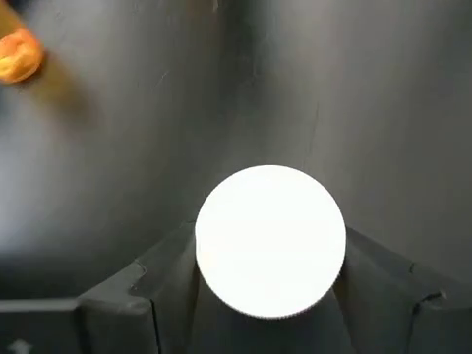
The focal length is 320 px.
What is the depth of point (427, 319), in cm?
6.0
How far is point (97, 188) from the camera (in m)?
0.185
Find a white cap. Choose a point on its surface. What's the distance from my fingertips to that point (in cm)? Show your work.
Where the fingertips would meet: pixel (265, 235), depth ≈ 11.0 cm
White cap: pixel (270, 239), depth ≈ 9.7 cm
Ahead = object depth - fingertip depth = 9.7 - 11.0 = -1.3 cm
Right of the fingertips ≈ 0.1 cm
Down from the fingertips ≈ -0.1 cm
Total distance = sqrt(ahead^2 + right^2 + down^2) = sqrt((-1.3)^2 + 0.1^2 + (-0.1)^2) = 1.3 cm
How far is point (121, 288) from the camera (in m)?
0.062
